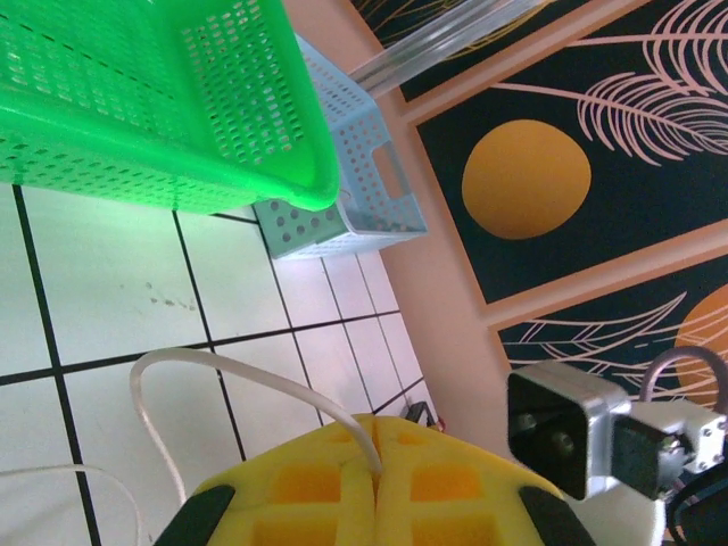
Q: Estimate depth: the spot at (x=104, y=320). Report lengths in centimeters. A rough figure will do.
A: Looks like 23 centimeters.
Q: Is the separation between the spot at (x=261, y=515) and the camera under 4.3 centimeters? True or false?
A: False
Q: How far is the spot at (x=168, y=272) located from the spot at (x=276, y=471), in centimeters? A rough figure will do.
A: They're about 24 centimeters apart.
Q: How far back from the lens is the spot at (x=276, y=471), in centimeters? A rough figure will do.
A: Looks like 7 centimeters.
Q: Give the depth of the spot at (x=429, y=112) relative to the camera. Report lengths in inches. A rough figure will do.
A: About 28 inches from the camera.
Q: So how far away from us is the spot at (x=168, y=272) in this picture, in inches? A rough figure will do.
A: Looks like 11 inches.
